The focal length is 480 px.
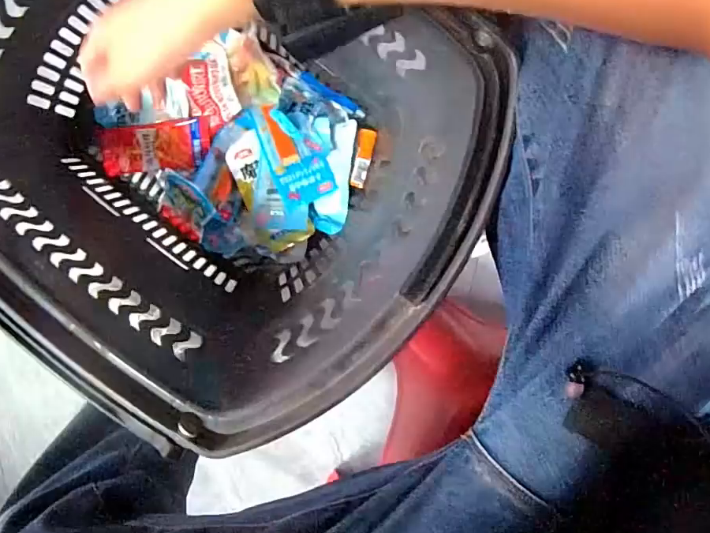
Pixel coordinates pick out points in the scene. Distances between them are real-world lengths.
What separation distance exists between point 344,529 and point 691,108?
0.314 metres

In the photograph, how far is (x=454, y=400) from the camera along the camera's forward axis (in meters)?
0.443

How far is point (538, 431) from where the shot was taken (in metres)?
0.267

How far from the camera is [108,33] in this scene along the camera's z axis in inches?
8.89

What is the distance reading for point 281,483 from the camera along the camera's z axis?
0.749m

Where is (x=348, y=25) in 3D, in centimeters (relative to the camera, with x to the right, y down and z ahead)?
(-0.7, -13.1, 24.0)

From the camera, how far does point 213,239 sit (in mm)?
599

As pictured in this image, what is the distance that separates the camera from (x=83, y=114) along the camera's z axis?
0.548m

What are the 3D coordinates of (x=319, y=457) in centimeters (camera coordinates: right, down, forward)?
(-6.3, 31.2, 75.4)

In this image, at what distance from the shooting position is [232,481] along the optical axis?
0.738m

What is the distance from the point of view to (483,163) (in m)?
0.306

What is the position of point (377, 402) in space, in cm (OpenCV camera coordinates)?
(3.4, 22.2, 77.4)

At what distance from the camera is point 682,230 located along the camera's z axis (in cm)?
22.6
